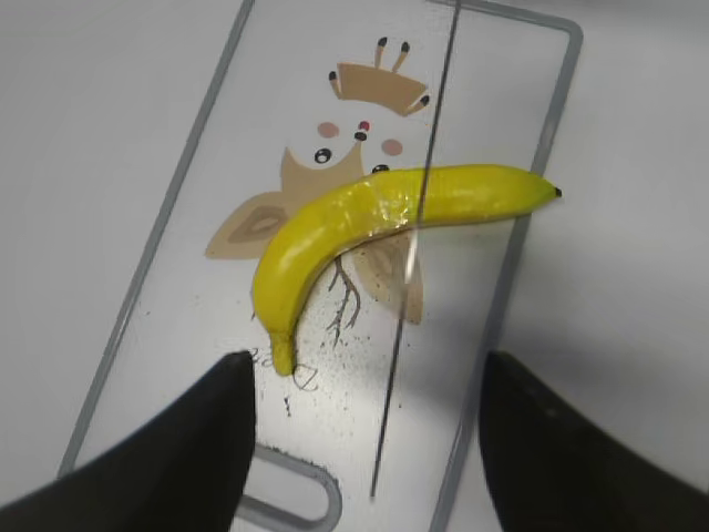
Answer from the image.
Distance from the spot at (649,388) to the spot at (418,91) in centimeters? 21.9
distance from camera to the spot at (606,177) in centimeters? 32.3
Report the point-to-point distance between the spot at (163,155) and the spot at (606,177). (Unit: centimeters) 27.8
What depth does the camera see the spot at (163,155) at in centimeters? 36.0
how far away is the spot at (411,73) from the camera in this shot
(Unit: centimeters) 34.6
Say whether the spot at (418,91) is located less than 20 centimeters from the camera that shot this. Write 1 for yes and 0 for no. 0
